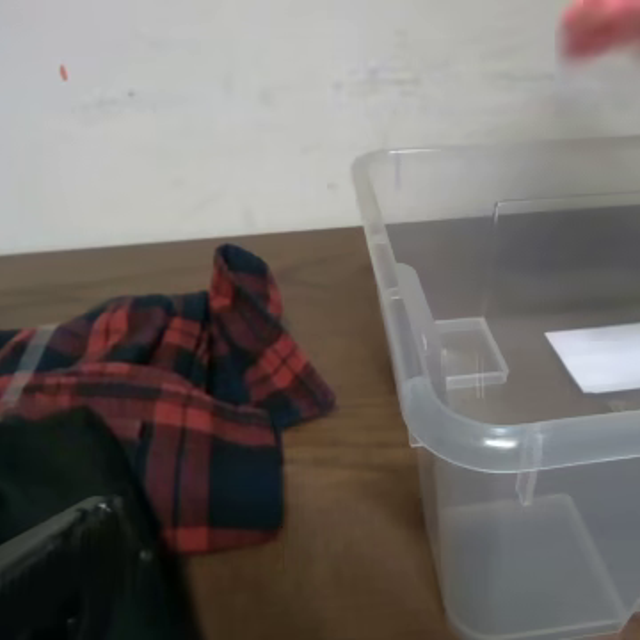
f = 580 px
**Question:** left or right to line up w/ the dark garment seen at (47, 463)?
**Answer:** Left

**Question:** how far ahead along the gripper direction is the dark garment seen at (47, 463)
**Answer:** 12.8 cm

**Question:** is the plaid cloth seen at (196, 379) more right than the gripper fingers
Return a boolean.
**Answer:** False

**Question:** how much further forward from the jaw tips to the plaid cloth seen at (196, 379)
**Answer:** 21.6 cm

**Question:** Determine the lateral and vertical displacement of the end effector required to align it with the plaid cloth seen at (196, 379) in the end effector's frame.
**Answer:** Left by 11.2 cm, down by 10.6 cm

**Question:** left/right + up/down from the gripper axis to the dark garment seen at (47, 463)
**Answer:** Left by 15.0 cm, down by 9.5 cm

